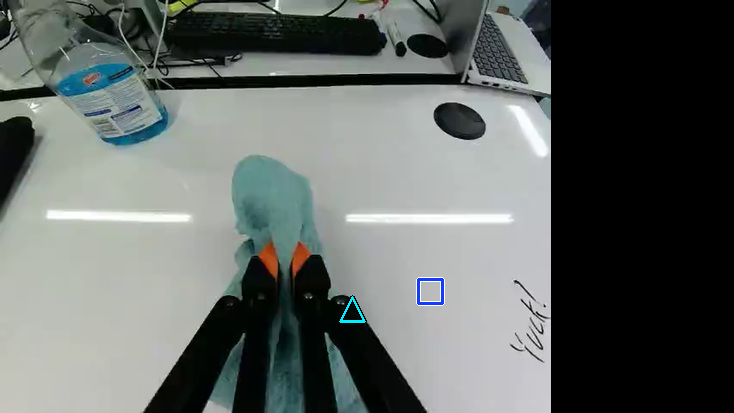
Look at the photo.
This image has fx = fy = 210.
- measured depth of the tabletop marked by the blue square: 24.6 centimetres
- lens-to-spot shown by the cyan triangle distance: 11.8 centimetres
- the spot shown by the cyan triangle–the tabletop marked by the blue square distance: 19.3 centimetres
